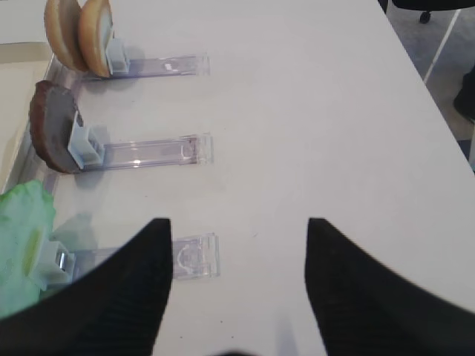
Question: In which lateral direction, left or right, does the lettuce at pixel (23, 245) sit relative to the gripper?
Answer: left

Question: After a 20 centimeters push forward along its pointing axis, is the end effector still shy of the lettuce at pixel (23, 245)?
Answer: no

